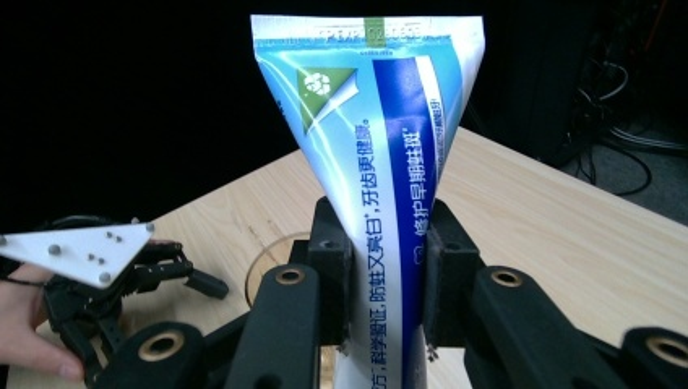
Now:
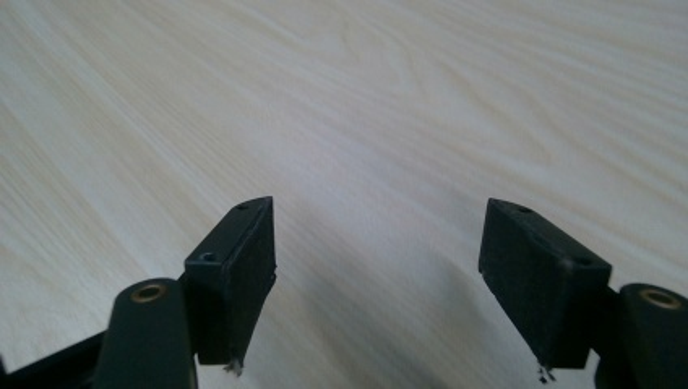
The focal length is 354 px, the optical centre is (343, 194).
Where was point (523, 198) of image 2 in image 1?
out of view
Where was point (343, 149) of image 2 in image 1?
out of view
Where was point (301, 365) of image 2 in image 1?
out of view
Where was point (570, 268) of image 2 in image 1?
on the gripper
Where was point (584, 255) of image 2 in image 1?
on the gripper
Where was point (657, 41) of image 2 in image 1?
out of view
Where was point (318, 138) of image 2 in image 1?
out of view
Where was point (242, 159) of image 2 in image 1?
out of view
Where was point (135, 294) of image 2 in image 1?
on the gripper
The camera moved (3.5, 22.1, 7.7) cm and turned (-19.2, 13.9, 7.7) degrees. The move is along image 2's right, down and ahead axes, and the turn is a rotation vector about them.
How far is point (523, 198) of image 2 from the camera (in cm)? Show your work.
Same point in image 1: out of view, so can't triangulate
Depth by eye ≈ 13.0 cm
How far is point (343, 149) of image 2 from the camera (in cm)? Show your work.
Same point in image 1: out of view, so can't triangulate
Depth by eye ≈ 14.5 cm
